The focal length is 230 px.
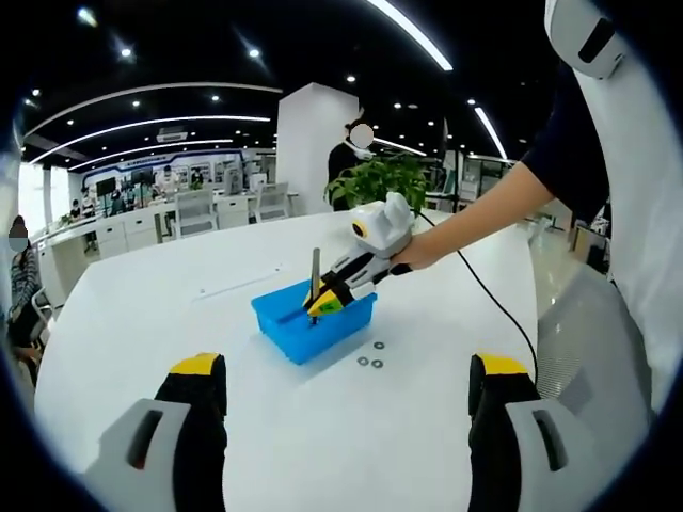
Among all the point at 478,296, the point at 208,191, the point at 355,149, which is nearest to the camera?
the point at 478,296

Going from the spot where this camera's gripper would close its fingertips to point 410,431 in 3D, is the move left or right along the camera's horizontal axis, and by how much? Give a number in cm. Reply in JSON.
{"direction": "right", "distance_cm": 6.3}

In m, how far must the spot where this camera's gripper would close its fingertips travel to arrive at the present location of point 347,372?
0.171

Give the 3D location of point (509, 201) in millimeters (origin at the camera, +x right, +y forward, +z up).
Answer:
(222, 240, 76)

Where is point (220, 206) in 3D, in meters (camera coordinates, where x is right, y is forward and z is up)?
(-1.477, 2.309, 0.601)

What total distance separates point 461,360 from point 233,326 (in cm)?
36.2

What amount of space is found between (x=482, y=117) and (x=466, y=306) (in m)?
4.631

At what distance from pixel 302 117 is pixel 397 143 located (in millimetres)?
2806

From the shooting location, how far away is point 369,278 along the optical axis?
298 mm

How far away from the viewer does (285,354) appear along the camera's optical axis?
0.280m

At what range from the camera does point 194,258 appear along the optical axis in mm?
602

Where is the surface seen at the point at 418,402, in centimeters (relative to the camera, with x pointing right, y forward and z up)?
(8.4, 21.2, -16.9)

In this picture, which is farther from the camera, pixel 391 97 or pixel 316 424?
pixel 391 97

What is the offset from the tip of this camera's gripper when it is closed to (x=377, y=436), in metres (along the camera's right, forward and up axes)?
(0.028, 0.057, -0.122)

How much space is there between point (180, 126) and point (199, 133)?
62.4cm

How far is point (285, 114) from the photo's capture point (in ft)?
10.678

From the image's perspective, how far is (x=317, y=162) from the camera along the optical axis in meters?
3.160

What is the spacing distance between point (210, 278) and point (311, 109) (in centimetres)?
326.5

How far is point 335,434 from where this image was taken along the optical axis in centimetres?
17.5

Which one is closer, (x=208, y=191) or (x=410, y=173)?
(x=410, y=173)

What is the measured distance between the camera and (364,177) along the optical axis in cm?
77.1

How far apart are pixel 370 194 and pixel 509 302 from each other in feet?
1.816

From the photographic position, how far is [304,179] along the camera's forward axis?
3.179 m

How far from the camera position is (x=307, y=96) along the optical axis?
2816 mm

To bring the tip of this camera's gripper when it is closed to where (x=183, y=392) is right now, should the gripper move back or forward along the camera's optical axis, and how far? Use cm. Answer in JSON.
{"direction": "back", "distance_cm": 5.8}

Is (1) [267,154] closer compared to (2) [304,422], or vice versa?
(2) [304,422]

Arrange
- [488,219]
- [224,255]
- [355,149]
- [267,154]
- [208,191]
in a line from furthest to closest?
[267,154], [208,191], [355,149], [224,255], [488,219]
